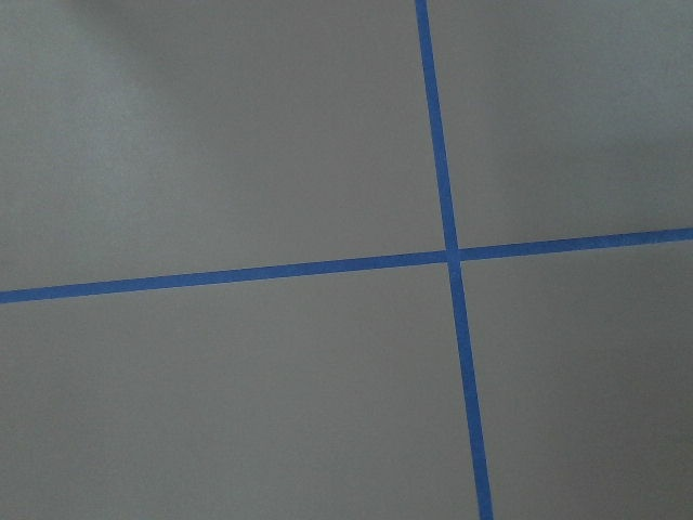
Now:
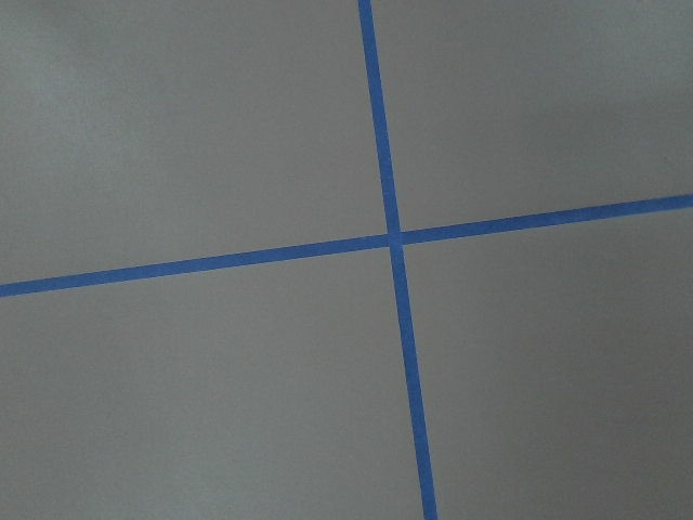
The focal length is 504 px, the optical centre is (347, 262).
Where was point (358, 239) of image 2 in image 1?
[418, 254]
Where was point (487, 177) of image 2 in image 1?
[540, 201]
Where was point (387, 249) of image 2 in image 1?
[445, 265]
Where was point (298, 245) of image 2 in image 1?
[360, 258]
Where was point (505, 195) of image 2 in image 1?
[556, 218]
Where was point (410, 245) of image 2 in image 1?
[467, 261]
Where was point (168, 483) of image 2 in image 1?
[219, 492]
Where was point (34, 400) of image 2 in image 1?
[87, 402]
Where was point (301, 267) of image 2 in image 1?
[362, 278]
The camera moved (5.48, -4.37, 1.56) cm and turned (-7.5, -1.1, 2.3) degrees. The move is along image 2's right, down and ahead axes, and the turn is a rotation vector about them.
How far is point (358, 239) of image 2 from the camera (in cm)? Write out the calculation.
Same point in image 1: (418, 254)
Lens distortion: small
Without the rotation = (418, 254) rotated by (7.5, 1.1, -2.3) degrees = (427, 184)
Disparity in x = 427 - 358 = 69 px
Pixels from centre = 427 - 347 = 80 px
Depth = (focal length * move right - pixels from centre * move ahead) / disparity = (504 * 5.48 - 80 * 1.56) / 69 = (2761.92 - 124.8) / 69 = 2637.12 / 69 = 38.2 cm
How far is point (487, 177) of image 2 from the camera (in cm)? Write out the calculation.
Same point in image 1: (540, 201)
Lens distortion: small
Without the rotation = (540, 201) rotated by (7.5, 1.1, -2.3) degrees = (552, 124)
Disparity in x = 552 - 487 = 65 px
Pixels from centre = 552 - 347 = 205 px
Depth = (focal length * move right - pixels from centre * move ahead) / disparity = (504 * 5.48 - 205 * 1.56) / 65 = (2761.92 - 319.8) / 65 = 2442.12 / 65 = 37.6 cm
